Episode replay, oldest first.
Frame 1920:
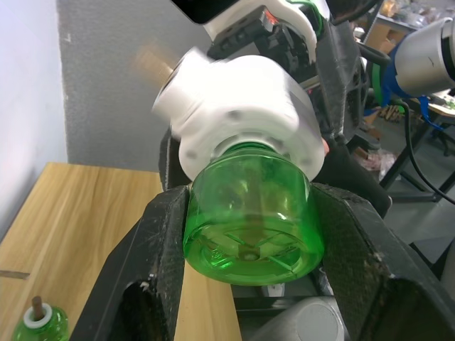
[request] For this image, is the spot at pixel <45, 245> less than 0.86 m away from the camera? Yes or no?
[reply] Yes
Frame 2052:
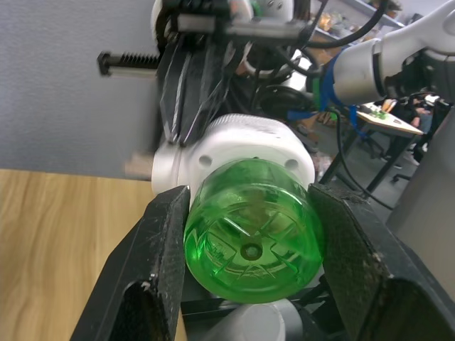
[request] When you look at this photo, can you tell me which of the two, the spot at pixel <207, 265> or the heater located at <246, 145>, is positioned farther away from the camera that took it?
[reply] Checking the spot at pixel <207, 265> against the heater located at <246, 145>, the farther from the camera turns out to be the heater located at <246, 145>.
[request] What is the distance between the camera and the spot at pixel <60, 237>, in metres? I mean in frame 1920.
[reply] The spot at pixel <60, 237> lies at roughly 0.398 m from the camera.
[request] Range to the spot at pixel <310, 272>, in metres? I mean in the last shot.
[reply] From where the picture was taken, the spot at pixel <310, 272> is about 0.086 m away.
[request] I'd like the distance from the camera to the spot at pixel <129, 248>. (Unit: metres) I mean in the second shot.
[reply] From the lens, the spot at pixel <129, 248> is about 0.064 m away.
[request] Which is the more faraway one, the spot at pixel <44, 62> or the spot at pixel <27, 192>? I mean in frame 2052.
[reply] Checking the spot at pixel <44, 62> against the spot at pixel <27, 192>, the farther from the camera turns out to be the spot at pixel <44, 62>.
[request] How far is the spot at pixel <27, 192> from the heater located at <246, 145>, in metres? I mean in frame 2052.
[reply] The actual distance between the spot at pixel <27, 192> and the heater located at <246, 145> is close to 0.482 m.
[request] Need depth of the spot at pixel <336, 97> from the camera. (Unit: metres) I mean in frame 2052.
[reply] The spot at pixel <336, 97> is at a depth of 0.315 m.
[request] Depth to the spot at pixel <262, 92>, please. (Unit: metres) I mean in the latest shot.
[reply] Measured from the camera, the spot at pixel <262, 92> is 0.319 m away.
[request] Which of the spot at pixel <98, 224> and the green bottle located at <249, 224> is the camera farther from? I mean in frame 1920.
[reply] For the spot at pixel <98, 224> versus the green bottle located at <249, 224>, the deeper object is the spot at pixel <98, 224>.
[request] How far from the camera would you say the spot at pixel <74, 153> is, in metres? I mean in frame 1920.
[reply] The spot at pixel <74, 153> lies at roughly 0.747 m from the camera.
